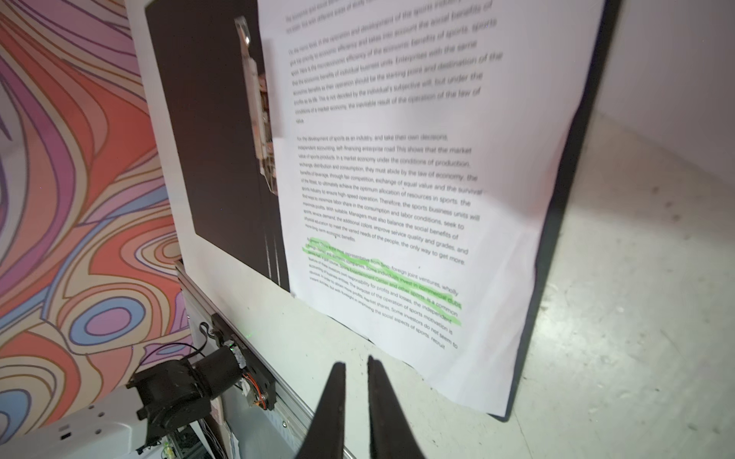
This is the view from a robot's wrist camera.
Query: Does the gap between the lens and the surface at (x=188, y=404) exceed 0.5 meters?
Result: no
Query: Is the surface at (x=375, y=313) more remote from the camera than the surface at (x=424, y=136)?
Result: yes
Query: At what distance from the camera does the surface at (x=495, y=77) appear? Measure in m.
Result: 0.118 meters
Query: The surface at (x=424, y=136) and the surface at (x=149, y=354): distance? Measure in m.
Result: 0.809 meters
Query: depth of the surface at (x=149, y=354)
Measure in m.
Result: 0.637 meters
